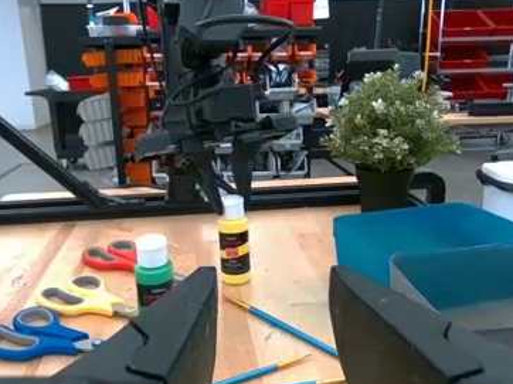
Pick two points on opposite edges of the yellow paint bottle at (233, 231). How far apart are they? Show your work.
Real size ≈ 10.1 cm
Endpoints: (232, 195), (236, 283)
Size in the image = sqrt((236 - 232)^2 + (283 - 195)^2) = 88 px
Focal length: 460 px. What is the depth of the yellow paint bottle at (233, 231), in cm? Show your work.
Depth = focal length * real size / size in the image = 460 * 10.1 / 88 = 52.8 cm
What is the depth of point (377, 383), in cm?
8.0
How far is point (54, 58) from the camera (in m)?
4.317
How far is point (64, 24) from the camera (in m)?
4.247
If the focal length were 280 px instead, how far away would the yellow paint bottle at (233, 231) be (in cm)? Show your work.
Depth = focal length * real size / size in the image = 280 * 10.1 / 88 = 32.1 cm
